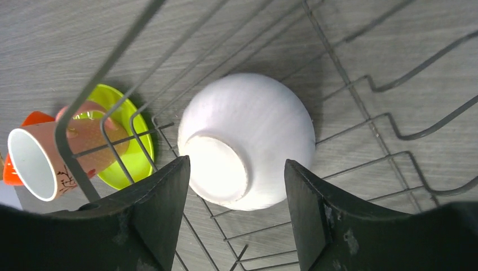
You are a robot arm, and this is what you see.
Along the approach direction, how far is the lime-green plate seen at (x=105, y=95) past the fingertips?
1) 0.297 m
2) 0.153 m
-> 2) 0.153 m
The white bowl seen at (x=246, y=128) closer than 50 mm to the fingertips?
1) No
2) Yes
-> 2) Yes
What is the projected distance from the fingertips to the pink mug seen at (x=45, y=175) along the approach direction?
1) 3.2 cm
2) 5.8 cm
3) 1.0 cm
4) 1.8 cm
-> 2) 5.8 cm
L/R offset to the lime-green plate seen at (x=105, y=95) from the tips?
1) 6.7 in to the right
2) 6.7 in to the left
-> 2) 6.7 in to the left
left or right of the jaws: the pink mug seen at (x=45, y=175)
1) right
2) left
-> 2) left
